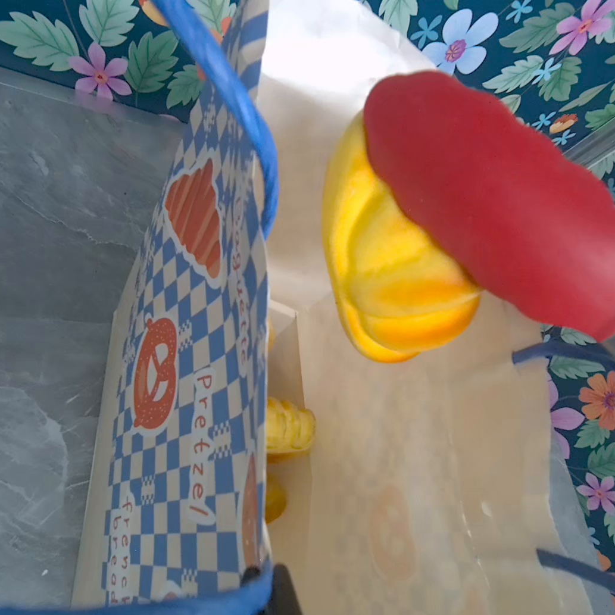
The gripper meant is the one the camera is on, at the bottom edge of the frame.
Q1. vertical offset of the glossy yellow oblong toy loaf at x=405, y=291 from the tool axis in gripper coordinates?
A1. 4.3 cm up

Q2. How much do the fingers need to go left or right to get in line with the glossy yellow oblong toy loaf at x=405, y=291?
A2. 5.1 cm to the right

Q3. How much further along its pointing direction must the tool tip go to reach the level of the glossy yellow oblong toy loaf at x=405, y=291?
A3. ~8.0 cm

